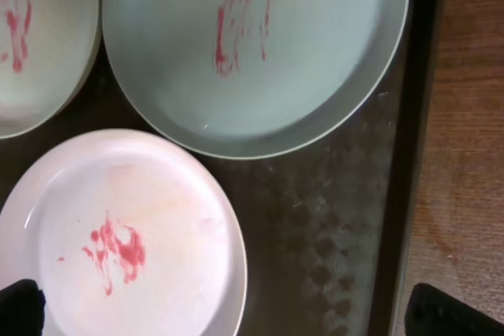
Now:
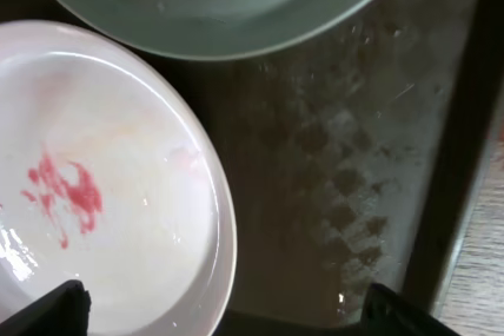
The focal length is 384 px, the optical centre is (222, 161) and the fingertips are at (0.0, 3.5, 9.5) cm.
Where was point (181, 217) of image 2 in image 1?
[205, 271]
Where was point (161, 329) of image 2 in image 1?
out of view
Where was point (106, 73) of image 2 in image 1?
[163, 165]
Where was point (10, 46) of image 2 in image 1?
[98, 145]
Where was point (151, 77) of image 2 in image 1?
[195, 169]
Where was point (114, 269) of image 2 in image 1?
[146, 313]
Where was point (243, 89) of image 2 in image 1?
[254, 180]
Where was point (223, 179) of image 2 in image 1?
[240, 242]
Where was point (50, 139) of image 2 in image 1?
[113, 210]
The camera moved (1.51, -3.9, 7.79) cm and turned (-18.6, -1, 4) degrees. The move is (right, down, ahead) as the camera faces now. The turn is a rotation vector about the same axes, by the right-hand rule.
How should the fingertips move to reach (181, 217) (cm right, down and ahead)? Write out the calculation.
Same point in image 1: (205, 271)
Lens distortion: small
Without the rotation = (205, 271) rotated by (18.6, 1, -4) degrees = (215, 144)
Shift in y = 144 − 217 = -73 px
Pixels from centre = 144 − 161 = -17 px
Depth = (focal length × move down − pixels from centre × move ahead) ÷ shift = (384 × (-3.9) − (-17) × 7.79) ÷ (-73) = (-1497.6 − (-132.43)) ÷ (-73) = -1365.17 ÷ (-73) = 18.7 cm
Right of the camera = (x − centre x) × depth ÷ focal length = (181 − 222) × 18.7 ÷ 384 = -2.0 cm
Down from the camera = (y − centre y) × depth ÷ focal length = (217 − 161) × 18.7 ÷ 384 = 2.7 cm
From the fingertips = (right, down, depth) − fingertips = (-2.0, 2.7, 18.7) − (0.0, 3.5, 9.5) = (-2.0, -0.8, 9.2) cm
Between the fingers? no
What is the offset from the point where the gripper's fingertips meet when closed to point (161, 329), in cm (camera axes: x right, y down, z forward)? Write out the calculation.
Same point in image 1: out of view, so can't triangulate
Depth ≈ 20.8 cm
Right of the camera = (x − centre x) × depth ÷ focal length = (161 − 222) × 20.8 ÷ 384 = -3.3 cm
Down from the camera = (y − centre y) × depth ÷ focal length = (329 − 161) × 20.8 ÷ 384 = 9.1 cm
From the fingertips = (right, down, depth) − fingertips = (-3.3, 9.1, 20.8) − (0.0, 3.5, 9.5) = (-3.3, 5.6, 11.3) cm
Between the fingers? no
